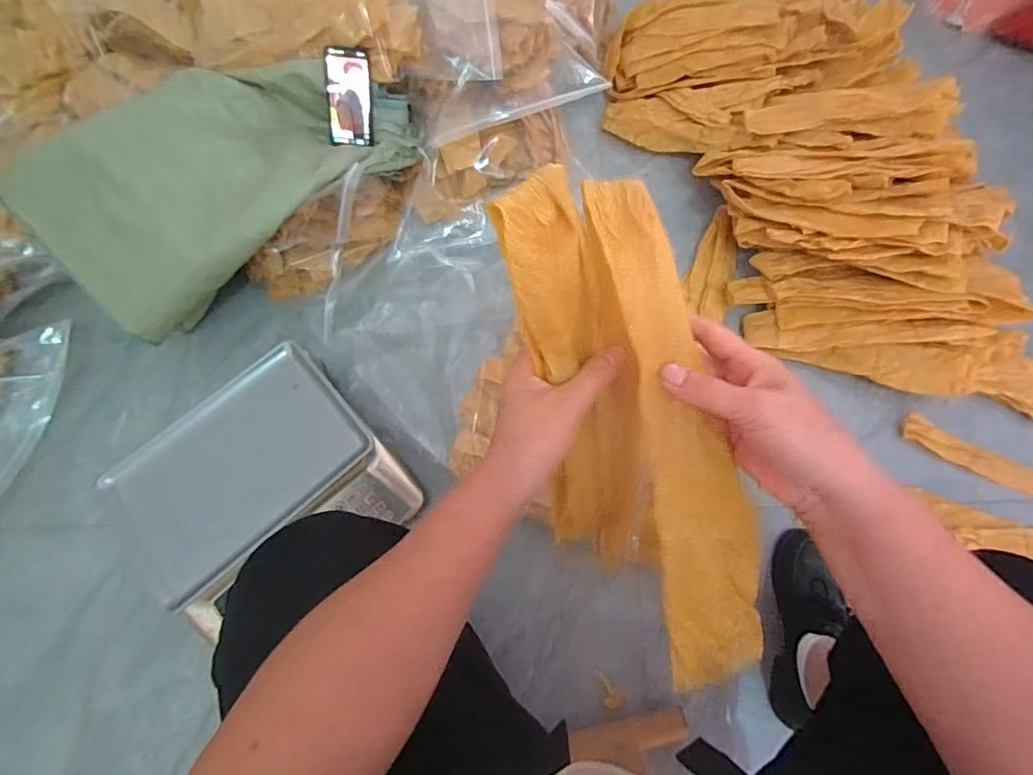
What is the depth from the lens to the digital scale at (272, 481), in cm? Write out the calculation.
Edges: (146, 581), (364, 422)
Real span parallel to the image plane ≈ 41.0 cm
Apparent span = √((364 − 146)² + (581 − 422)²) = 270 px
Focal length ≈ 500 px
Distance from the camera = focal length × real span ÷ apparent span = 500 × 41.0 ÷ 270 = 75.9 cm
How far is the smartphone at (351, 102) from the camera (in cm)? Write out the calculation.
Edges: (345, 48), (353, 146)
Real span parallel to the image plane ≈ 17.7 cm
Apparent span = √((353 − 345)² + (146 − 48)²) = 98 px
Distance from the camera = focal length × real span ÷ apparent span = 500 × 17.7 ÷ 98 = 90.3 cm
